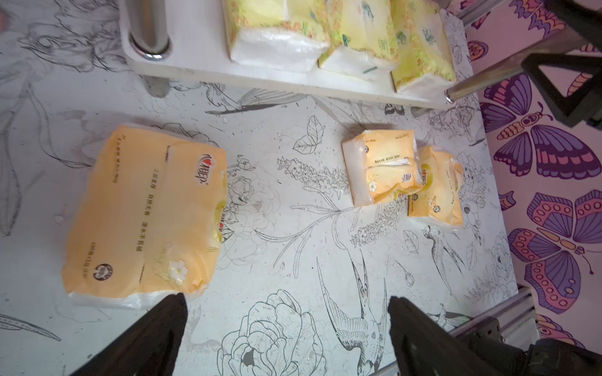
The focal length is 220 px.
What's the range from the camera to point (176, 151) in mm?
187 millimeters
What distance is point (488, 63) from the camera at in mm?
633 millimeters
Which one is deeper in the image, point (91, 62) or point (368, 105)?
point (368, 105)
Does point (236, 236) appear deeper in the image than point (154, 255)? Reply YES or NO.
YES
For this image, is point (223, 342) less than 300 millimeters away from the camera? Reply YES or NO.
YES
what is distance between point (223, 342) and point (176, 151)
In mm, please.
185 millimeters
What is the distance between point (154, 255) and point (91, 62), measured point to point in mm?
190 millimeters
